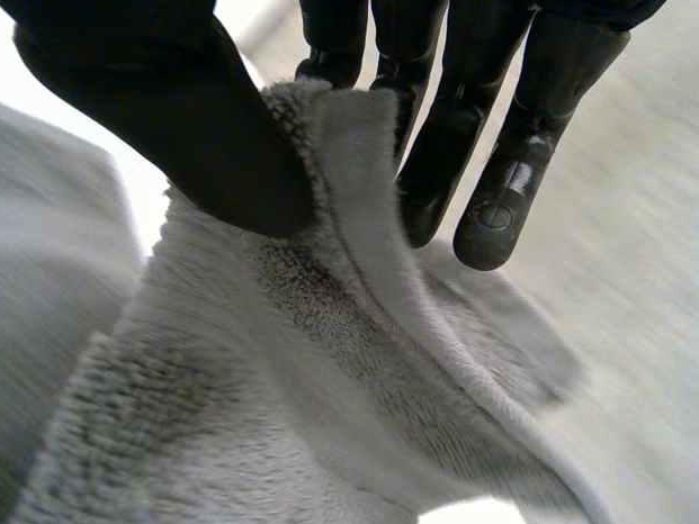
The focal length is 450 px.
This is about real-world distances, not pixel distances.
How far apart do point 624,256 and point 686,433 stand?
19.5 centimetres

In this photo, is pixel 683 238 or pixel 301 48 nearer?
pixel 683 238

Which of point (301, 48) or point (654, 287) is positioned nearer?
point (654, 287)

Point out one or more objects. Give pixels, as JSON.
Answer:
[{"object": "towel", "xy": [325, 362]}]

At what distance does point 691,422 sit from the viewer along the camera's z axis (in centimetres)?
46.7

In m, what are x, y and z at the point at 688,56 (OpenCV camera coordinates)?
(0.389, -0.236, 0.507)

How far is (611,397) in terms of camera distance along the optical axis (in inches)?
19.84

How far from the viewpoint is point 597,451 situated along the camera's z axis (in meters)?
0.505

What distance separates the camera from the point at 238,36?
82.2cm

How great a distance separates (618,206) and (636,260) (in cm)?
6.7

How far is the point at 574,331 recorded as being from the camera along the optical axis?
53.1 centimetres

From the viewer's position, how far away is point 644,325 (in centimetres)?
49.7

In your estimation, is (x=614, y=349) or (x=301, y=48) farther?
(x=301, y=48)

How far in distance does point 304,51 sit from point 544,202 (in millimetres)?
506

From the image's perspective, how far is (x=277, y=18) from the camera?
2.726 feet

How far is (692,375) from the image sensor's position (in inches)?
18.56

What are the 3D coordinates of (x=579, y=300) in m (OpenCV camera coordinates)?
(0.275, 0.046, 0.532)

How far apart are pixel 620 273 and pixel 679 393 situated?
138 mm
